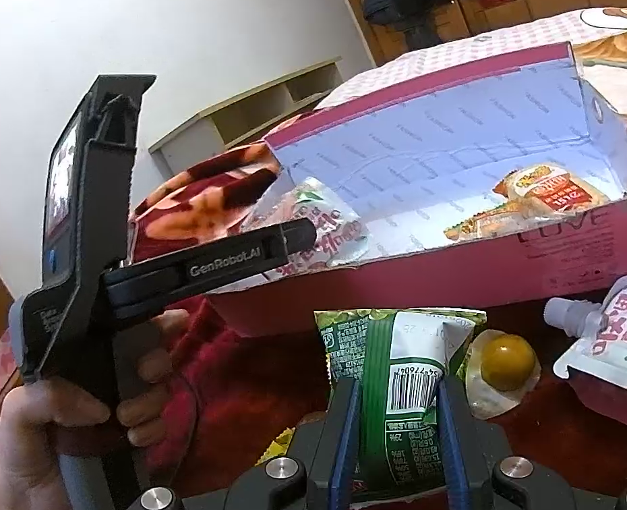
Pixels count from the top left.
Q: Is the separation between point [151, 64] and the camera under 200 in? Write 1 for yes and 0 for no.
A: 1
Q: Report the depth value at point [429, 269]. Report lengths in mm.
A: 194 mm
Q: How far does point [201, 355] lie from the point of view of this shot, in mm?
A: 318 mm
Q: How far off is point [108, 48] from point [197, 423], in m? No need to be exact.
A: 1.84 m
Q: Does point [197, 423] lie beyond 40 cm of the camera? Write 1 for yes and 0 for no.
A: 0
